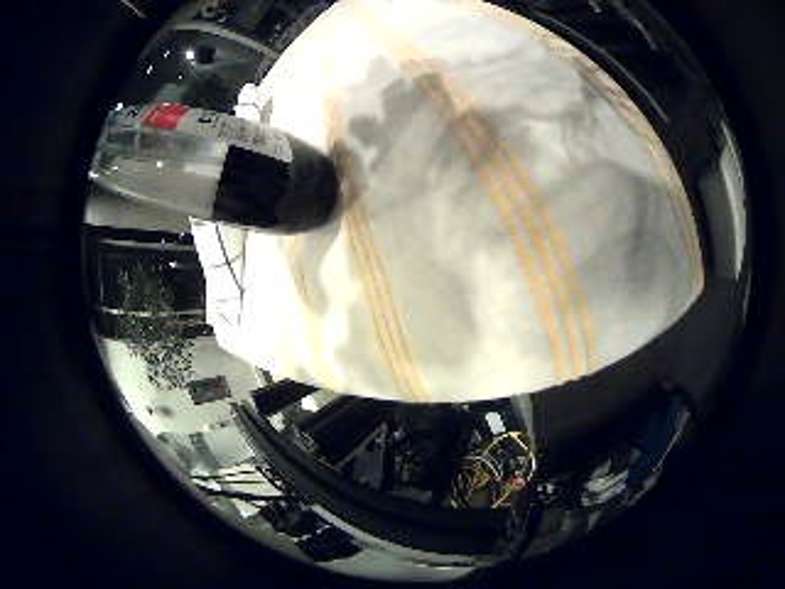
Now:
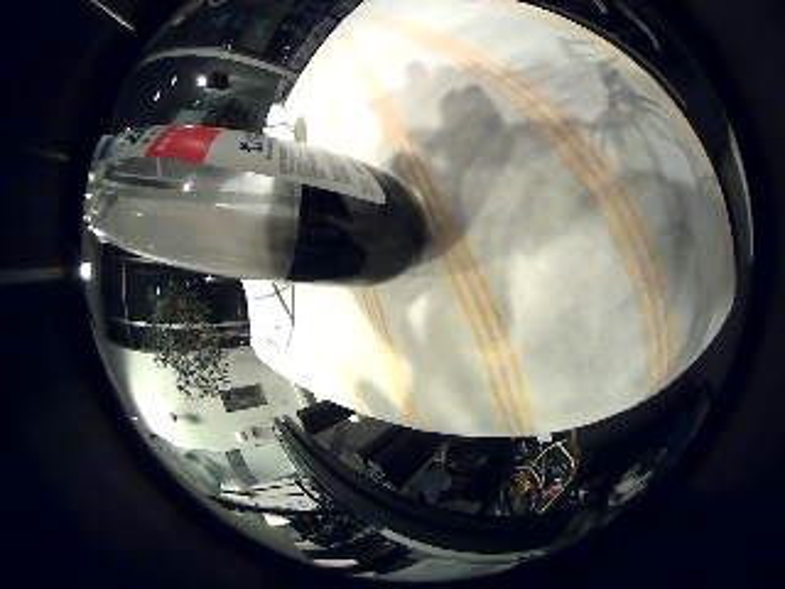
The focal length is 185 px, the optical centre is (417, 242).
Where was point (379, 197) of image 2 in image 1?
[286, 156]
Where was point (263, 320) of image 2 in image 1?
[217, 292]
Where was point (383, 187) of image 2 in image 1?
[294, 151]
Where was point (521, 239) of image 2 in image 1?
[407, 202]
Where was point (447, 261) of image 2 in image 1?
[351, 223]
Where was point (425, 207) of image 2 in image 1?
[342, 179]
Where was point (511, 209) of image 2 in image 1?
[403, 177]
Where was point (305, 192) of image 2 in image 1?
[229, 150]
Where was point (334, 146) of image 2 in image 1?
[291, 126]
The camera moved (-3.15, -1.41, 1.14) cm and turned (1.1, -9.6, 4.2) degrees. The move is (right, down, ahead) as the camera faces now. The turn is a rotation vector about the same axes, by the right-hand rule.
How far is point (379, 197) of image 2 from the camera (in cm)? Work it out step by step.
In image 1: (286, 156)
Lens distortion: too large to triangulate
Depth by eye ≈ 6.1 cm
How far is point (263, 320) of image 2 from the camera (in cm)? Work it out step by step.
In image 1: (217, 292)
Lens distortion: too large to triangulate
Depth by eye ≈ 18.9 cm
